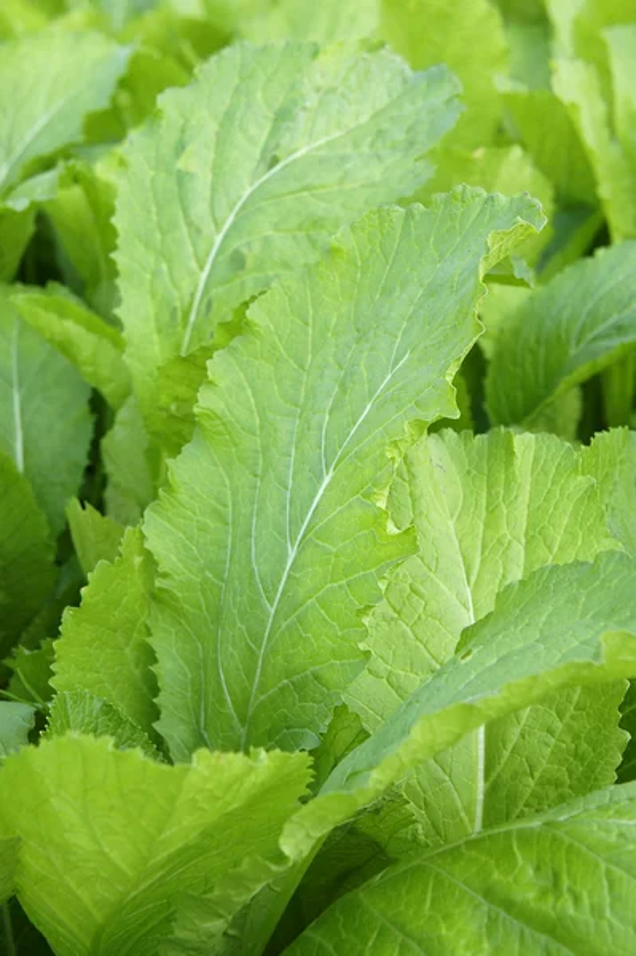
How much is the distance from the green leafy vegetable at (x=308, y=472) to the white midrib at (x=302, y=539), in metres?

Around 0.027 meters.

